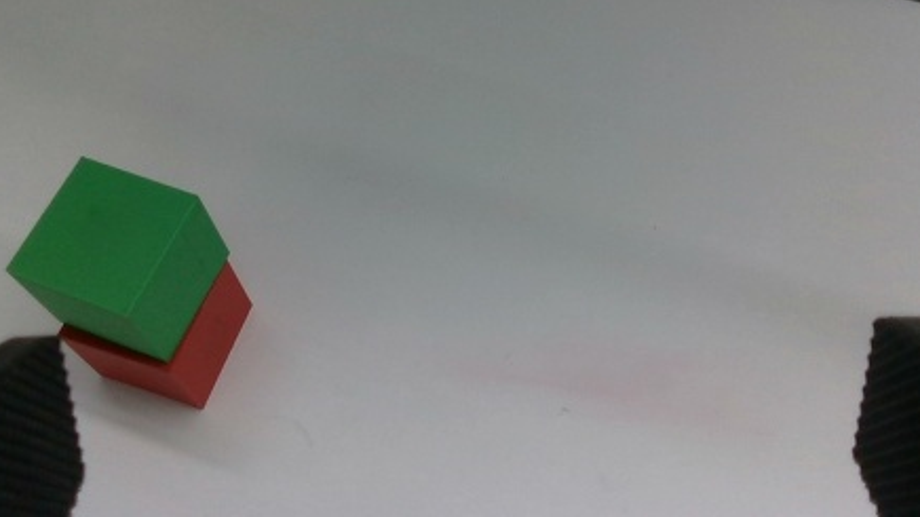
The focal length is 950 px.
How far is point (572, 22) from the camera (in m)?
0.515
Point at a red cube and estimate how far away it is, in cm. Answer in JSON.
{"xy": [180, 378], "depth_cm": 38.3}
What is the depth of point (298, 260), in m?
0.448
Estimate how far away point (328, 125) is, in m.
0.487
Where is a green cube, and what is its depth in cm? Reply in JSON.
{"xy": [119, 260], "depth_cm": 33.3}
